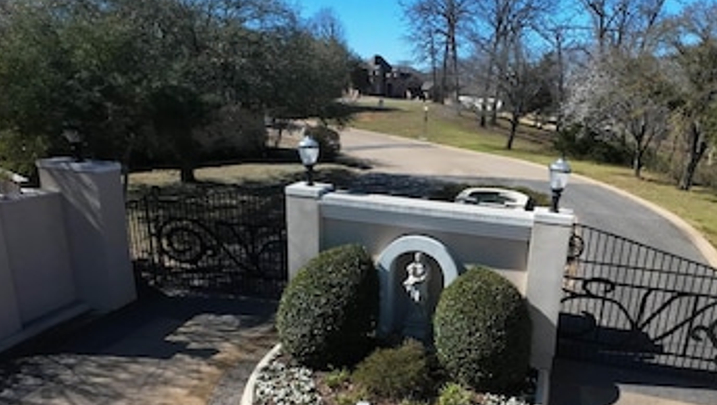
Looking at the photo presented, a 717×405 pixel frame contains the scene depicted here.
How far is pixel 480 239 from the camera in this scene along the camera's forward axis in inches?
254

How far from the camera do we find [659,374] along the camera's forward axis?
6.61m

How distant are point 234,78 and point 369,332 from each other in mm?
10883

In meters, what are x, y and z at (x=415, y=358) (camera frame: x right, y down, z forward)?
(0.69, 1.81, 5.93)

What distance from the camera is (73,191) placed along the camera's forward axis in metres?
8.78

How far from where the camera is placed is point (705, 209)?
17111mm

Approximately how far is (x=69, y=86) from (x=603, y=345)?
38.2 feet

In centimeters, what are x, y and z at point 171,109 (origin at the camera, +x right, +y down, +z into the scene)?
(-432, -213, 1392)

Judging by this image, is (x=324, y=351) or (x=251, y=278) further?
(x=251, y=278)

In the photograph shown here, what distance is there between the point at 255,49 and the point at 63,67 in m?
5.01

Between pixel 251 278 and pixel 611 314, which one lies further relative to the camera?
pixel 251 278

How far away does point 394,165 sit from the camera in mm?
26129

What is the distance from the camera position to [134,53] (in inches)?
516

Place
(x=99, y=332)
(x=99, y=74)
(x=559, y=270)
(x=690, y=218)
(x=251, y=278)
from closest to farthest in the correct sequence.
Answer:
1. (x=559, y=270)
2. (x=99, y=332)
3. (x=251, y=278)
4. (x=99, y=74)
5. (x=690, y=218)

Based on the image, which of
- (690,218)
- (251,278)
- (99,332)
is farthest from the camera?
(690,218)

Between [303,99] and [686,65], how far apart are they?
16.1m

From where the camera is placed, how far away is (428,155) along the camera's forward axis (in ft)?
97.8

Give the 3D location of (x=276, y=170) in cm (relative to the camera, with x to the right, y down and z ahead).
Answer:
(-324, -123, 2334)

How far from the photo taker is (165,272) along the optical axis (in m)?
10.4

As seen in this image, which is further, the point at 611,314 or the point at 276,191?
the point at 276,191

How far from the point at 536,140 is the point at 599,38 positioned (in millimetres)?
8998

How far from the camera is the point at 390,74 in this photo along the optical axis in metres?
79.3

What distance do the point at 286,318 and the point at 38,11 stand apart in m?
10.0
